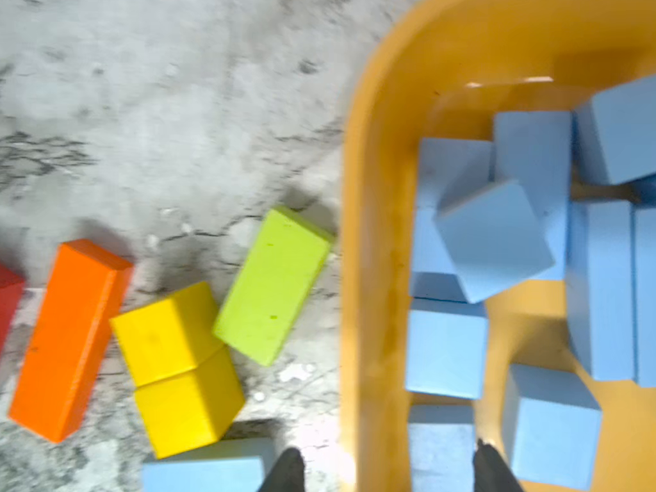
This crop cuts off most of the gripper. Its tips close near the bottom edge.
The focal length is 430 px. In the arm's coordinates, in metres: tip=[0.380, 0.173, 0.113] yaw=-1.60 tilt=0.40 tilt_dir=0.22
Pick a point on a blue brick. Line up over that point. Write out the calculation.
Blue brick: pixel (553, 411)
Where the gripper would land: (411, 360)
Error right in the image ≈ 0.054 m
Error up in the image ≈ -0.016 m
Image right, in the arm's axes = (cos(yaw), sin(yaw)) = (cos(-1.60), sin(-1.60)) = (-0.029, -1.000)
Image up, in the arm's axes = (-sin(yaw), cos(yaw)) = (1.000, -0.029)
Move = error right * image right + error up * image up = 0.054 * (-0.029, -1.000) + (-0.016) * (1.000, -0.029) = (-0.018, -0.054) m
New position = tip + move = (0.380, 0.173) + (-0.018, -0.054) = (0.362, 0.119) m
Distance to move = sqrt((-0.018)^2 + (-0.054)^2) = 0.057 m
Lined up to begin with (within 0.02 m)? 0.057 >= 0.02, so no
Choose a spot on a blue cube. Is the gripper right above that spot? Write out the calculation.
Blue cube: pixel (446, 331)
Where the gripper would land: (411, 360)
Error right in the image ≈ 0.013 m
Error up in the image ≈ 0.010 m
Image right, in the arm's axes = (cos(yaw), sin(yaw)) = (cos(-1.60), sin(-1.60)) = (-0.029, -1.000)
Image up, in the arm's axes = (-sin(yaw), cos(yaw)) = (1.000, -0.029)
Move = error right * image right + error up * image up = 0.013 * (-0.029, -1.000) + 0.010 * (1.000, -0.029) = (0.010, -0.013) m
New position = tip + move = (0.380, 0.173) + (0.010, -0.013) = (0.390, 0.160) m
Distance to move = sqrt(0.010^2 + (-0.013)^2) = 0.016 m
Lined up (within 0.02 m)? 0.016 < 0.02, so yes
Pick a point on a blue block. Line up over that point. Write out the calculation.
Blue block: pixel (633, 123)
Where the gripper would land: (411, 360)
Error right in the image ≈ 0.075 m
Error up in the image ≈ 0.081 m
Image right, in the arm's axes = (cos(yaw), sin(yaw)) = (cos(-1.60), sin(-1.60)) = (-0.029, -1.000)
Image up, in the arm's axes = (-sin(yaw), cos(yaw)) = (1.000, -0.029)
Move = error right * image right + error up * image up = 0.075 * (-0.029, -1.000) + 0.081 * (1.000, -0.029) = (0.079, -0.077) m
New position = tip + move = (0.380, 0.173) + (0.079, -0.077) = (0.459, 0.096) m
Distance to move = sqrt(0.079^2 + (-0.077)^2) = 0.110 m
Lined up to begin with (within 0.02 m)? 0.110 >= 0.02, so no
